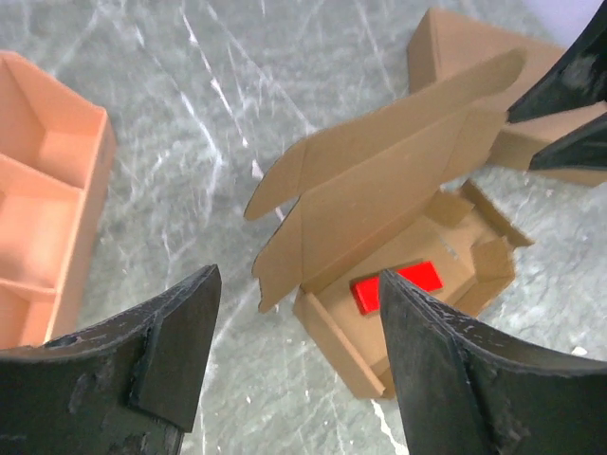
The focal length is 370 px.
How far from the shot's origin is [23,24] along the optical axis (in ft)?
1.281

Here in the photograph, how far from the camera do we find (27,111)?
305 mm

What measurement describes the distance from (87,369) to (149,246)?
10.89 inches

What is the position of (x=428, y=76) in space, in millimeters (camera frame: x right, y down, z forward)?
(150, -183, 439)

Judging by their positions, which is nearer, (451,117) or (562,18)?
(451,117)

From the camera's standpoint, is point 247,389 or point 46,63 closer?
point 247,389

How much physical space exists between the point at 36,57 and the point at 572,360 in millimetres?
490

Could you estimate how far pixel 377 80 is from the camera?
0.481 metres

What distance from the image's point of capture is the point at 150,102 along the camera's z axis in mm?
385

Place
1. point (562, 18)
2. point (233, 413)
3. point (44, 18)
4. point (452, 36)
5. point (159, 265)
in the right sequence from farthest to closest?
point (562, 18) > point (452, 36) > point (44, 18) > point (159, 265) > point (233, 413)

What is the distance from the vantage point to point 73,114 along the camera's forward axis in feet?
1.055

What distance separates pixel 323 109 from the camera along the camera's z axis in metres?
0.437

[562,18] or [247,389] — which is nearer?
[247,389]

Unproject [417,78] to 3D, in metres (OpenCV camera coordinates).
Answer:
(0.146, -0.192, 0.467)

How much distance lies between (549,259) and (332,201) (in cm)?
32.1

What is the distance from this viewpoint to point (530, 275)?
40.3 centimetres

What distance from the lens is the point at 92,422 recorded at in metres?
0.065

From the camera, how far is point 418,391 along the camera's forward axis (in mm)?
103

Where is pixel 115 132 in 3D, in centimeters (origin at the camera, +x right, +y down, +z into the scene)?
(-18.4, -9.6, 36.1)

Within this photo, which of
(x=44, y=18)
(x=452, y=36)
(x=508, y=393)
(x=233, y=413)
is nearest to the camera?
(x=508, y=393)

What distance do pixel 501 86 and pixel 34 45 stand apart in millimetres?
451

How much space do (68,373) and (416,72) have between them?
50.7 cm

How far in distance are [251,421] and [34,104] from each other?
31.4cm
